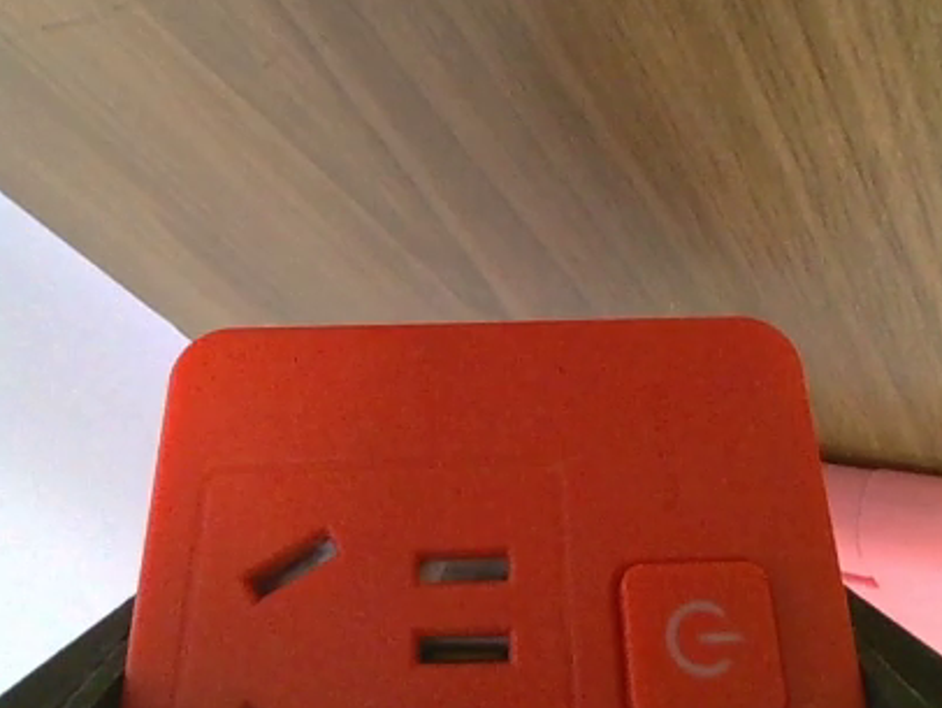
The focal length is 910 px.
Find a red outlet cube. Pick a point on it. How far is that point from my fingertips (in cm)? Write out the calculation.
Where the fingertips would meet: pixel (498, 638), depth: about 9.5 cm
Red outlet cube: pixel (483, 604), depth: about 6.9 cm
Ahead = object depth - fingertip depth = 6.9 - 9.5 = -2.6 cm
Right of the fingertips: about -0.1 cm
Down from the fingertips: about -1.2 cm
Distance = sqrt(ahead^2 + right^2 + down^2) = sqrt((-2.6)^2 + (-0.1)^2 + (-1.2)^2) = 2.9 cm
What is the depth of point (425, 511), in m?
0.072
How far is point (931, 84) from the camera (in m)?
0.081
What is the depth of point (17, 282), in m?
0.240
